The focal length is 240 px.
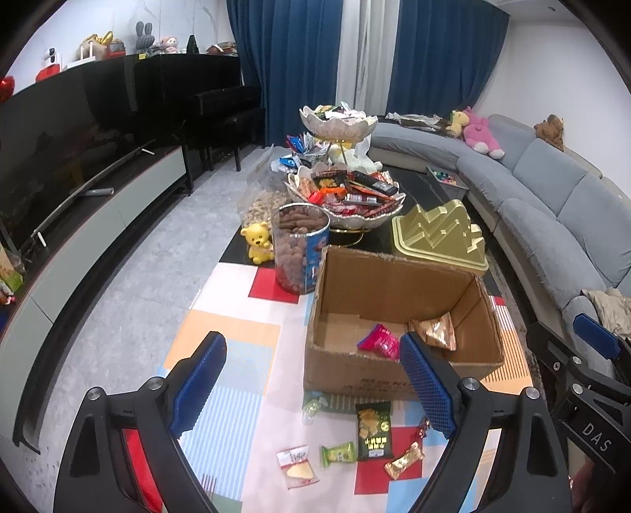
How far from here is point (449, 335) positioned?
32.9cm

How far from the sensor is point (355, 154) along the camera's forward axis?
0.78 m

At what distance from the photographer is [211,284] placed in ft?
1.52

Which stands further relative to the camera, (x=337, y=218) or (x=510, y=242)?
(x=510, y=242)

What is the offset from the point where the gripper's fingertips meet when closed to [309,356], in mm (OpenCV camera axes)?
(-3, 53, 100)

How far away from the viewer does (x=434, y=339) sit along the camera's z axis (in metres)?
0.33

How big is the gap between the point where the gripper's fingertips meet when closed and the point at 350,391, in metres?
0.22

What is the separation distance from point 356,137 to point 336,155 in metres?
0.34

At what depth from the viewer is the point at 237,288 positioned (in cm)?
45.9

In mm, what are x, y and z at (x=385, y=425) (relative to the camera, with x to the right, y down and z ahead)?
(101, 220, 276)

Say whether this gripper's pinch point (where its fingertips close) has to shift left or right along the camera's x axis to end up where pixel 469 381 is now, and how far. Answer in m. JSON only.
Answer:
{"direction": "right", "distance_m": 0.058}

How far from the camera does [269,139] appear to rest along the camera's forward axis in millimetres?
2368

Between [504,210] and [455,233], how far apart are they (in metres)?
1.01

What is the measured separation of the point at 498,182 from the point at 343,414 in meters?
1.55

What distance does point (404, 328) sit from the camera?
1.302ft

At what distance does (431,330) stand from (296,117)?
99.12 inches

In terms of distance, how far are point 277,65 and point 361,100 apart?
0.94m

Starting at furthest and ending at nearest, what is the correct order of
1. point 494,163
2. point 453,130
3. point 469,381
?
1. point 453,130
2. point 494,163
3. point 469,381

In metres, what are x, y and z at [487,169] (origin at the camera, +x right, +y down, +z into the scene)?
(1.192, -0.674, 1.239)

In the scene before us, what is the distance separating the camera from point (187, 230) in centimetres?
127.6

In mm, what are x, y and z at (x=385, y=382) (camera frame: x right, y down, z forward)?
(85, 134, 252)

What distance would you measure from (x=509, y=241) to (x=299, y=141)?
1162mm

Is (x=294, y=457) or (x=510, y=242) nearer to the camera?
(x=294, y=457)

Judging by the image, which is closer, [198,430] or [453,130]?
[198,430]

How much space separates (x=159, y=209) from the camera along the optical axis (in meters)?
1.38

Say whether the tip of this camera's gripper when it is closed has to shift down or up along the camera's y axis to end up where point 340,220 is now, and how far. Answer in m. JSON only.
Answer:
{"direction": "up", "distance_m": 0.129}

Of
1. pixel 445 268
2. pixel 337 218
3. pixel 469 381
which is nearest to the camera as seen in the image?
pixel 469 381
